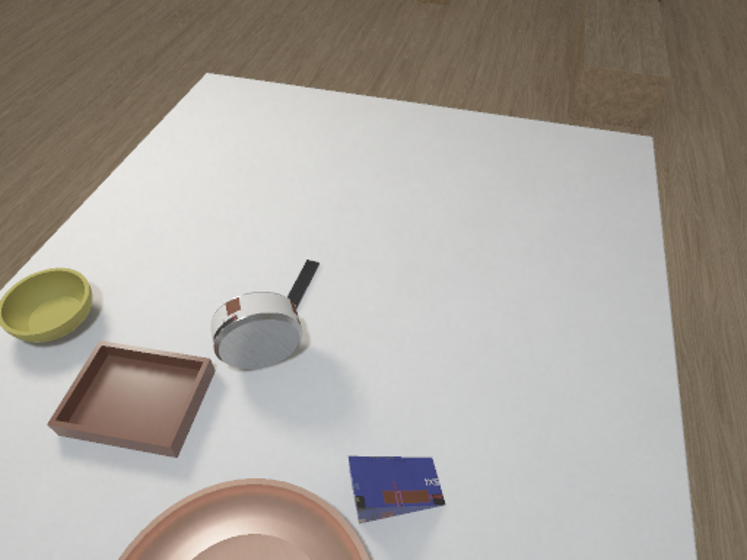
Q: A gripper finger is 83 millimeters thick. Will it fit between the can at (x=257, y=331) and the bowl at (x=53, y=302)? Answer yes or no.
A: Yes.
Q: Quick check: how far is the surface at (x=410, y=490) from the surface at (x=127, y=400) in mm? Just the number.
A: 284
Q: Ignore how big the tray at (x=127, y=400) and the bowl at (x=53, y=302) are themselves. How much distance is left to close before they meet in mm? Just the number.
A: 36
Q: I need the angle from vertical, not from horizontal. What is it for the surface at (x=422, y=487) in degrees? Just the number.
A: 62
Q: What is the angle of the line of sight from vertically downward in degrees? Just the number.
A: 41
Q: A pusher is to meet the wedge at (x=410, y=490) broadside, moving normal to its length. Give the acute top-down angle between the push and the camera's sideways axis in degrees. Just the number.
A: 79
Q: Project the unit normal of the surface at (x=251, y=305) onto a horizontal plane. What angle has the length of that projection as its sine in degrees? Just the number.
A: 3
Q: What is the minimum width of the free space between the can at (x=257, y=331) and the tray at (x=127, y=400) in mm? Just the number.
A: 11
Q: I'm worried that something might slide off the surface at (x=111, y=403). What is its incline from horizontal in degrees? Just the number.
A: 0
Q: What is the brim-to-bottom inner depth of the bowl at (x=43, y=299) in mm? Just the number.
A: 28
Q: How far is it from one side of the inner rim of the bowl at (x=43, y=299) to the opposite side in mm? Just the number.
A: 81
